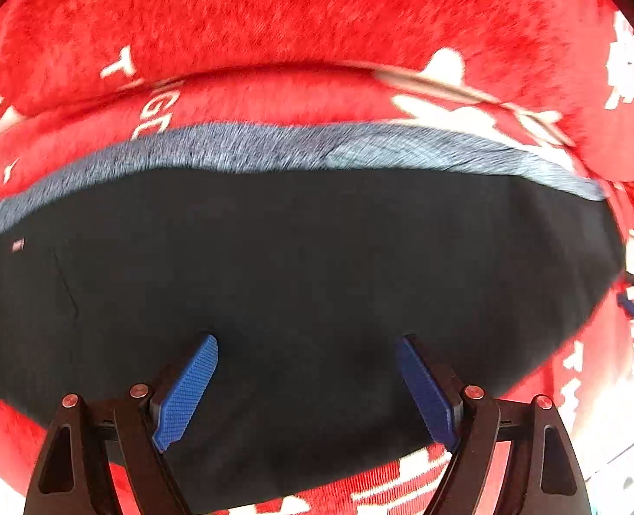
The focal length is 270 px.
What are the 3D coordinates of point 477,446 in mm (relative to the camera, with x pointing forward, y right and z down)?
(47, 43, 49)

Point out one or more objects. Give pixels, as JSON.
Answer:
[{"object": "red blanket", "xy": [288, 25]}]

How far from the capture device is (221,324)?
0.124 meters

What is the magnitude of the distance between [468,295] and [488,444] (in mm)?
114

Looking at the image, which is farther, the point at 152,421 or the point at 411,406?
the point at 411,406

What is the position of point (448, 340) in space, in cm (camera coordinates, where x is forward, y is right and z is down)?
(13.6, 7.6, 4.7)

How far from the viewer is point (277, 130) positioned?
152mm

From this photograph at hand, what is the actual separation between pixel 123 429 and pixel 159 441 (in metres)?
0.011

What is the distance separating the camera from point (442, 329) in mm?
138

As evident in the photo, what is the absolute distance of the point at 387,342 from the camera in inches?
5.19

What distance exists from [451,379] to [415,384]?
0.017 meters

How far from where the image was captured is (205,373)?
0.097m

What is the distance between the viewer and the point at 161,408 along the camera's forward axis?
0.197ft

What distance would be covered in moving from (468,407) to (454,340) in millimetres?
79

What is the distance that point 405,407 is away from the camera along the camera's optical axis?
121 millimetres

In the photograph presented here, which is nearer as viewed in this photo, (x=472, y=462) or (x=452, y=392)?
(x=472, y=462)

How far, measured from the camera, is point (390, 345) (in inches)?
5.18
